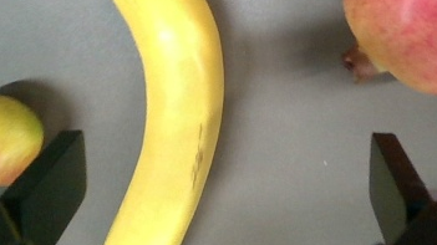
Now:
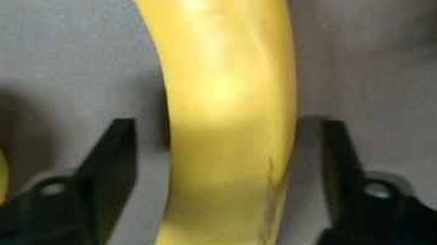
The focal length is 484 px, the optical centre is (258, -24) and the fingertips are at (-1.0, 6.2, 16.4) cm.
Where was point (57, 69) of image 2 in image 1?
[77, 71]
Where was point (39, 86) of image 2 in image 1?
[65, 81]
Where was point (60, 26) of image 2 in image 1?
[81, 44]
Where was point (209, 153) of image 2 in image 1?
[168, 120]
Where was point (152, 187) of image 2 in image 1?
[133, 139]
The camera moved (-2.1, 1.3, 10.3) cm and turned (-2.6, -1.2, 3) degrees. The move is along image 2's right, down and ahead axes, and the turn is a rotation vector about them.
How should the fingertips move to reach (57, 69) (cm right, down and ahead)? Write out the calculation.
Same point in image 1: (77, 71)
Lens distortion: small
Corrected for the turn = (77, 71) rotated by (2.6, 1.2, -3) degrees = (94, 57)
Shift in x = 94 - 57 = 37 px
Pixels from centre = 94 - 258 = -164 px
Depth = (focal length * move right - pixels from centre * move ahead) / shift = (484 * (-2.1) - (-164) * 10.3) / 37 = (-1016.4 - (-1689.2)) / 37 = 672.8 / 37 = 18.2 cm
Right of the camera = (x - centre x) * depth / focal length = (57 - 258) * 18.2 / 484 = -7.6 cm
Down from the camera = (y - centre y) * depth / focal length = (69 - (-24)) * 18.2 / 484 = 3.5 cm
From the fingertips = (right, down, depth) - fingertips = (-7.6, 3.5, 18.2) - (-1.0, 6.2, 16.4) = (-6.6, -2.7, 1.8) cm
Between the fingers? no
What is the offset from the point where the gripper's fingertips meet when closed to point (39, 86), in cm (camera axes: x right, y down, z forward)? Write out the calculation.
Same point in image 1: (65, 81)
Lens distortion: small
Corrected for the turn = (65, 81) rotated by (2.6, 1.2, -3) degrees = (83, 67)
Shift in x = 83 - 39 = 44 px
Pixels from centre = 83 - 258 = -175 px
Depth = (focal length * move right - pixels from centre * move ahead) / shift = (484 * (-2.1) - (-175) * 10.3) / 44 = (-1016.4 - (-1802.5)) / 44 = 786.1 / 44 = 17.9 cm
Right of the camera = (x - centre x) * depth / focal length = (39 - 258) * 17.9 / 484 = -8.1 cm
Down from the camera = (y - centre y) * depth / focal length = (86 - (-24)) * 17.9 / 484 = 4.1 cm
From the fingertips = (right, down, depth) - fingertips = (-8.1, 4.1, 17.9) - (-1.0, 6.2, 16.4) = (-7.1, -2.1, 1.5) cm
Between the fingers? no
